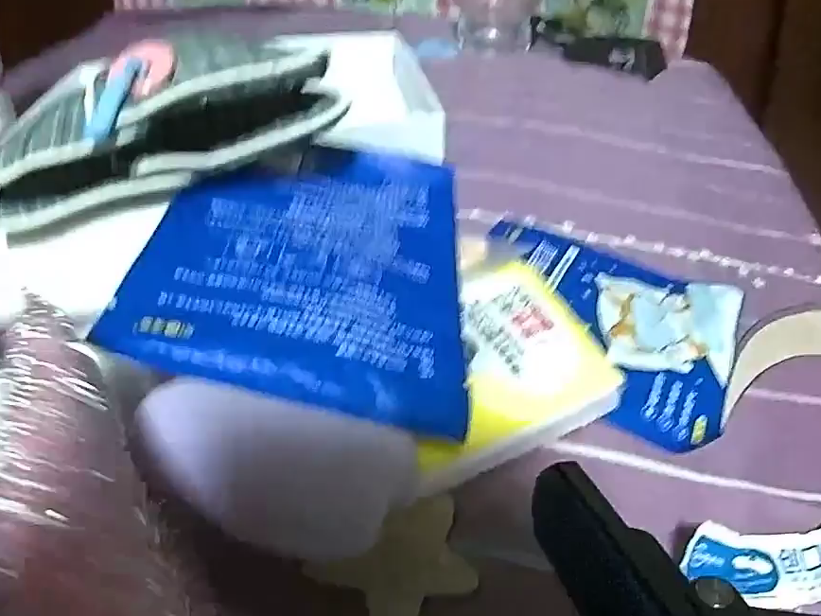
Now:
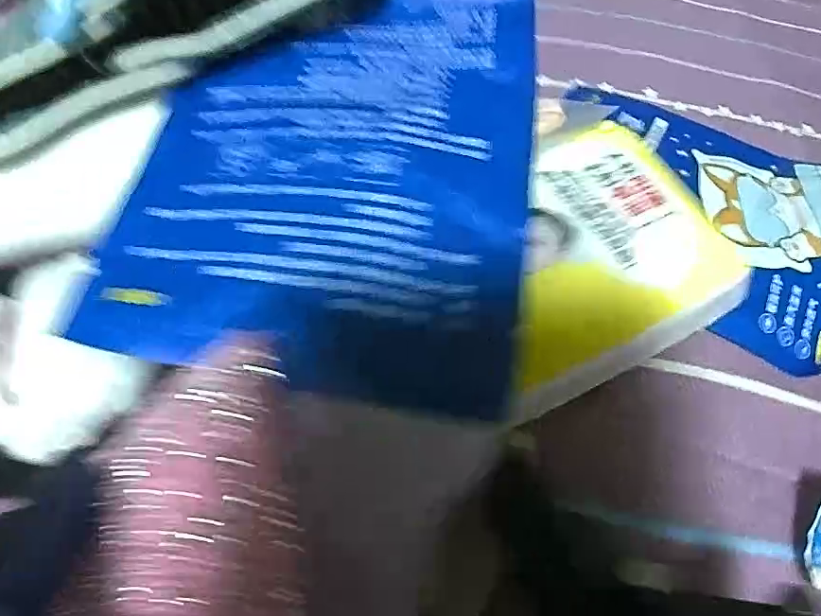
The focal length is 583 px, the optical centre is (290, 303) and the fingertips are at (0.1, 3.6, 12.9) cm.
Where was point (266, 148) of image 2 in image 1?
[248, 257]
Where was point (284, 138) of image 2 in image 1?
[262, 251]
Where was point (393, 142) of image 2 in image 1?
[351, 265]
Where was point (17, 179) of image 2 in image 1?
[27, 257]
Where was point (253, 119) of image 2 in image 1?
[238, 233]
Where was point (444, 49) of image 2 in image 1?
[389, 209]
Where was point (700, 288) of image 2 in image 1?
[578, 395]
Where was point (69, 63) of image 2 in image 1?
[90, 161]
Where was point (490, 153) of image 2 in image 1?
[427, 275]
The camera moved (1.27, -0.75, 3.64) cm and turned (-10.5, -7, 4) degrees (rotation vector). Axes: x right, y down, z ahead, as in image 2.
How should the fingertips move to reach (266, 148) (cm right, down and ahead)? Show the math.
Same point in image 1: (248, 257)
Lens distortion: small
Without the rotation = (248, 257) rotated by (10.5, 7, -4) degrees = (312, 147)
Shift in x = 312 - 266 = 46 px
Pixels from centre = 312 - 290 = 22 px
Depth = (focal length * move right - pixels from centre * move ahead) / shift = (583 * 1.27 - 22 * 3.64) / 46 = (740.41 - 80.08) / 46 = 660.33 / 46 = 14.4 cm
Right of the camera = (x - centre x) * depth / focal length = (266 - 290) * 14.4 / 583 = -0.6 cm
Down from the camera = (y - centre y) * depth / focal length = (148 - 303) * 14.4 / 583 = -3.8 cm
Offset = (right, down, depth) - fingertips = (-0.6, -3.8, 14.4) - (0.1, 3.6, 12.9) = (-0.7, -7.4, 1.5) cm
Is that point where the fingertips would close? no
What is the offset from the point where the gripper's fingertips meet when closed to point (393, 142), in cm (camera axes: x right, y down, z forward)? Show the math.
Same point in image 1: (351, 265)
Lens distortion: too large to triangulate
Estimated depth ≈ 12.8 cm
Right of the camera ≈ 2.4 cm
Down from the camera ≈ -3.7 cm
Offset = (right, down, depth) - fingertips = (2.4, -3.7, 12.8) - (0.1, 3.6, 12.9) = (2.3, -7.3, -0.1) cm
Is that point where the fingertips would close? no
